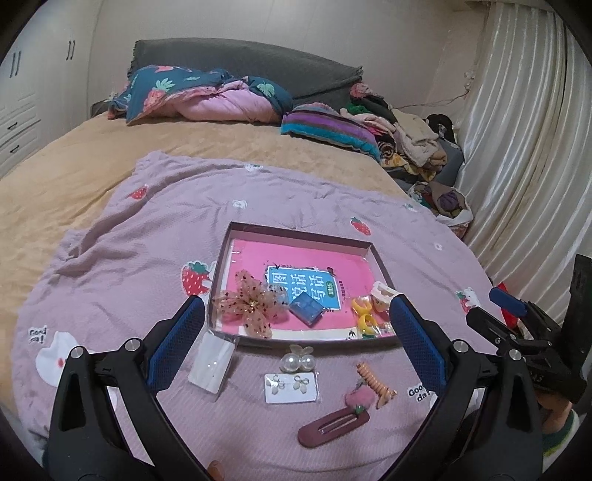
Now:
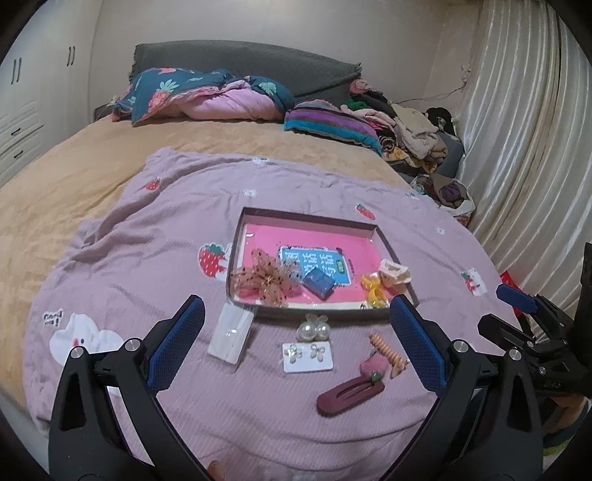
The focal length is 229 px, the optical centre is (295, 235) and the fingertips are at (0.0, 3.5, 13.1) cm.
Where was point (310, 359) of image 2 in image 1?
[293, 390]
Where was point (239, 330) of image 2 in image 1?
[220, 360]
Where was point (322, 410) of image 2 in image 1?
[303, 443]
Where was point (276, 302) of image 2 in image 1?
[259, 331]
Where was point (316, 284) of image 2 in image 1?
[303, 311]
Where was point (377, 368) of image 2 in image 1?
[362, 402]
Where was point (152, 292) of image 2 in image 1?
[133, 313]
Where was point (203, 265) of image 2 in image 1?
[185, 285]
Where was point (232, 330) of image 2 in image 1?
[212, 361]
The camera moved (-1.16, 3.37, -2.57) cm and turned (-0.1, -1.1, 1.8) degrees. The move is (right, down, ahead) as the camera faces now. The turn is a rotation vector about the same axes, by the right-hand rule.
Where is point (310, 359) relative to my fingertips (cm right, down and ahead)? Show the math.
Same point in image 1: (293, 390)
Lens distortion: too large to triangulate
Depth by eye: about 26.5 cm
Right of the camera: about 1.9 cm
Down from the camera: about 16.0 cm
Offset = (right, down, depth) - fingertips = (1.9, 16.0, 26.5) - (0.0, 3.5, 13.1) = (1.9, 12.5, 13.4) cm
Is that point where the fingertips would close? no
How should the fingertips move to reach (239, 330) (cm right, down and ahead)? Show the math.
Same point in image 1: (220, 360)
Lens distortion: too large to triangulate
Depth by eye: about 25.5 cm
Right of the camera: about -6.8 cm
Down from the camera: about 11.5 cm
Offset = (right, down, depth) - fingertips = (-6.8, 11.5, 25.5) - (0.0, 3.5, 13.1) = (-6.8, 8.0, 12.4) cm
Is that point where the fingertips would close? no
